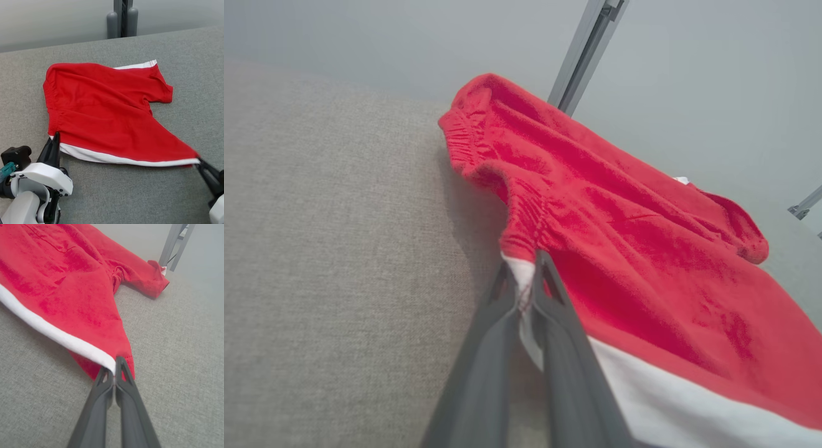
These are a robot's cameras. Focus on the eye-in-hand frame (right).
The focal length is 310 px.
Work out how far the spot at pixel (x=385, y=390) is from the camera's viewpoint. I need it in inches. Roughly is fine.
about 4 inches
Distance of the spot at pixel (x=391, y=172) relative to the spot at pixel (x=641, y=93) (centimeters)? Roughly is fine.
about 62 centimeters
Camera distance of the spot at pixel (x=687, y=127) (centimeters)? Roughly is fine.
about 74 centimeters
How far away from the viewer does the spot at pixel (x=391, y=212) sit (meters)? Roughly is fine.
about 0.16 meters
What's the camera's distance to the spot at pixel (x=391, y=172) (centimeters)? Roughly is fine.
about 19 centimeters
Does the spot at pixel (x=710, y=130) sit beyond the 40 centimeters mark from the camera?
yes
